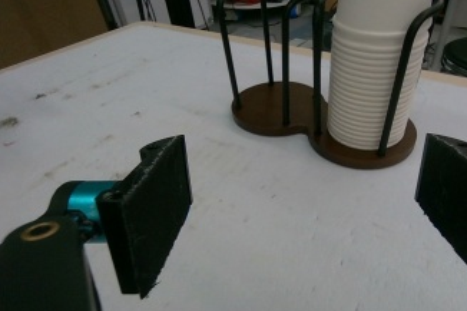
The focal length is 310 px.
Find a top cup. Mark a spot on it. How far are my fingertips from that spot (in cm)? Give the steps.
Where the fingertips would meet: at (303, 188), depth ≈ 11.2 cm
Top cup: at (386, 16), depth ≈ 21.7 cm
Forward = object depth − fingertip depth = 21.7 − 11.2 = 10.5 cm
Right of the fingertips ≈ 6.6 cm
Down from the fingertips ≈ -11.4 cm
Straight-line distance = √(forward² + right² + down²) = √(10.5² + 6.6² + (-11.4)²) = 16.8 cm
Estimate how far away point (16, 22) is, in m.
1.45
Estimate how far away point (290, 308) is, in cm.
19.2
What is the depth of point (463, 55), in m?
0.99
